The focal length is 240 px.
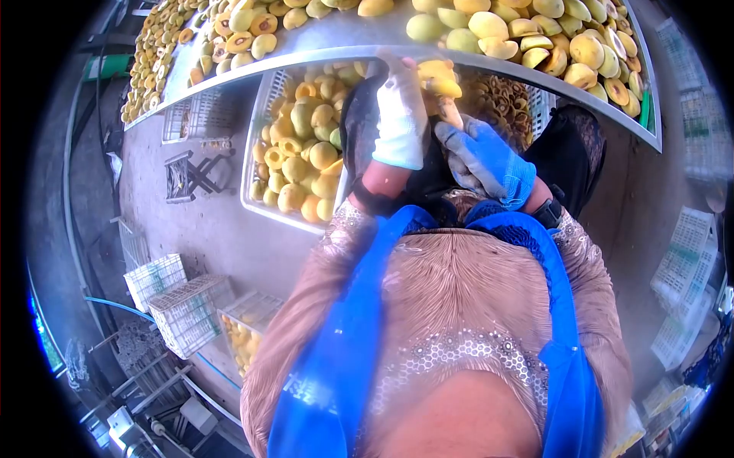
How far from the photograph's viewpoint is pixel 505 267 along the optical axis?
0.210 meters

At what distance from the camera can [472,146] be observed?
0.233m

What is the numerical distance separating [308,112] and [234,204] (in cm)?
74.7

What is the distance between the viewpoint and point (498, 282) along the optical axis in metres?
0.198

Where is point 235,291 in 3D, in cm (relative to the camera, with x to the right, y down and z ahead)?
(-91.0, 34.3, 116.2)

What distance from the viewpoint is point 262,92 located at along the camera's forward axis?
0.526 meters

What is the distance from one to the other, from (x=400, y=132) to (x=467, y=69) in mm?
499

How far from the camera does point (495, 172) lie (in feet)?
0.761

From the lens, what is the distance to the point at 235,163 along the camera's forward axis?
35.60 inches

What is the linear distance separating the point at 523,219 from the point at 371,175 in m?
0.178

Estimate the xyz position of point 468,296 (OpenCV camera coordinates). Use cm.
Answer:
(7.1, 5.5, 19.3)

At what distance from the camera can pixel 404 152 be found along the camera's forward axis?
9.70 inches

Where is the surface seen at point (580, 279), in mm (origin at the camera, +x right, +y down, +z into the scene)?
(263, 62, 236)

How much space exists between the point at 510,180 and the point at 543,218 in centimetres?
6.7

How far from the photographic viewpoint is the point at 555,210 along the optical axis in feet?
0.764

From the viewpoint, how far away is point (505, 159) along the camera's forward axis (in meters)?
0.227

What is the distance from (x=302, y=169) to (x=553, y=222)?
0.566 metres
